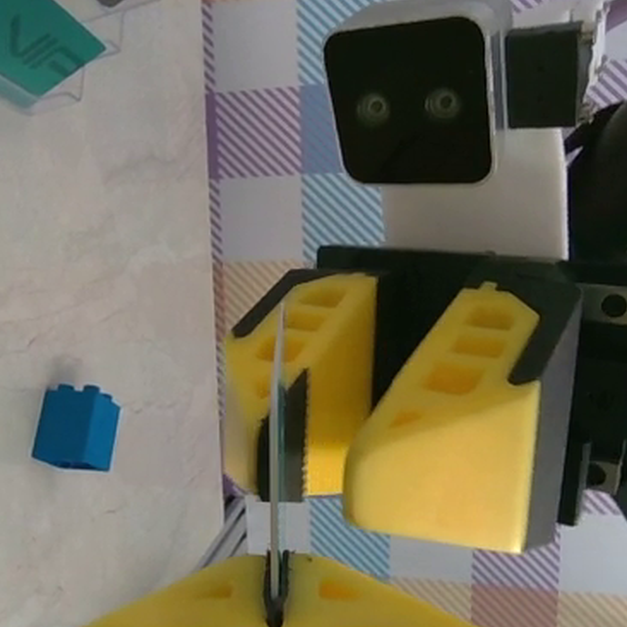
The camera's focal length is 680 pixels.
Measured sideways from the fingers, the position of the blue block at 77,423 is 10 cm left.
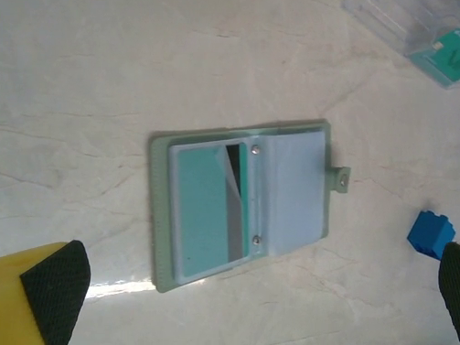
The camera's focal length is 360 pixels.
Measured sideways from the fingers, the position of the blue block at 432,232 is 19 cm right.
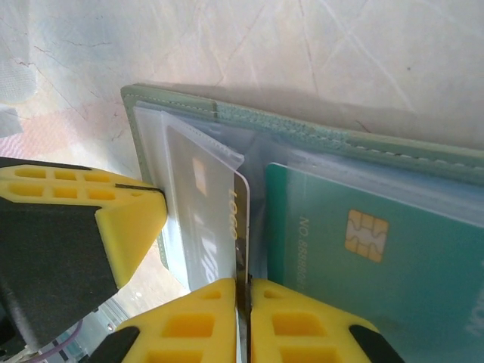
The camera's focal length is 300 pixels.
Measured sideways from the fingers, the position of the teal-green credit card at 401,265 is 4 cm right.
